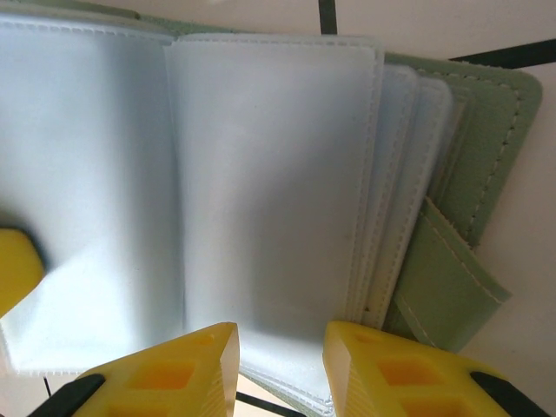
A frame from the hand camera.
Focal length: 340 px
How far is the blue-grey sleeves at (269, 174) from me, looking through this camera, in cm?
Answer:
7.6 cm.
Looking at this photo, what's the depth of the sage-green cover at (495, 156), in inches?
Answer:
Close to 2.6 in.
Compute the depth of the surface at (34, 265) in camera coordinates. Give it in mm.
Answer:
Roughly 89 mm.
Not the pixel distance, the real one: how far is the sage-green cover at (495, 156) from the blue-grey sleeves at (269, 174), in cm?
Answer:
About 4.6 cm.
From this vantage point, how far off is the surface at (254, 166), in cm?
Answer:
It's 7.6 cm away.
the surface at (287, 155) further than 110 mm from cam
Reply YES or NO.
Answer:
NO
